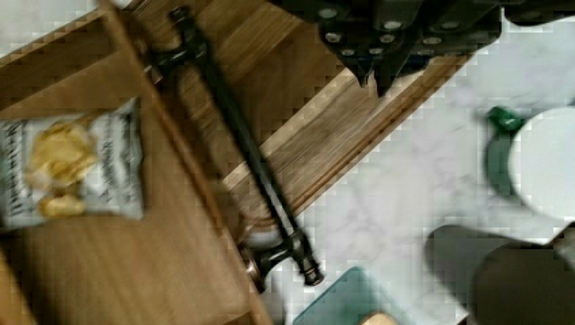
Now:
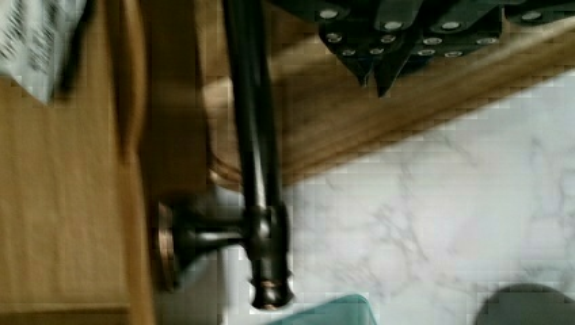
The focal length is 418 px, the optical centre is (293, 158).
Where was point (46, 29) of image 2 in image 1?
[129, 177]
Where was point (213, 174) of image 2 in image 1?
[247, 227]
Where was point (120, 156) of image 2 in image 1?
[215, 230]
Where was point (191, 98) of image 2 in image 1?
[225, 187]
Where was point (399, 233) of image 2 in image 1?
[364, 223]
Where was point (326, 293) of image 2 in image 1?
[336, 271]
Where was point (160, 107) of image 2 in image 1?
[220, 199]
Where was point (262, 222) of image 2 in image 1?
[294, 240]
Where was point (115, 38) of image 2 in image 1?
[192, 173]
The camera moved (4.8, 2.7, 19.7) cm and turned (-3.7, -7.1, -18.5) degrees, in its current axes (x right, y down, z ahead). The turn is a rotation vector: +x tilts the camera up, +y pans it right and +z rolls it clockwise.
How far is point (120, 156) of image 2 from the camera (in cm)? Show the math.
Match in image 1: (215, 230)
Lens distortion: small
With the camera's turn undone = (215, 230) rotated by (3.7, 7.1, 18.5) degrees = (253, 182)
Parallax in x = 253 - 120 = 133 px
Pixels from centre = 253 - 293 = -40 px
Depth = (focal length * move right - pixels from centre * move ahead) / parallax = (418 * 4.8 - (-40) * 19.7) / 133 = (2006.4 - (-788)) / 133 = 2794.4 / 133 = 21.0 cm
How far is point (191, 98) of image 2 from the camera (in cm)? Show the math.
Match in image 1: (225, 187)
Lens distortion: small
With the camera's turn undone = (225, 187) rotated by (3.7, 7.1, 18.5) degrees = (275, 146)
Parallax in x = 275 - 191 = 84 px
Pixels from centre = 275 - 293 = -18 px
Depth = (focal length * move right - pixels from centre * move ahead) / parallax = (418 * 4.8 - (-18) * 19.7) / 84 = (2006.4 - (-354.6)) / 84 = 2361 / 84 = 28.1 cm
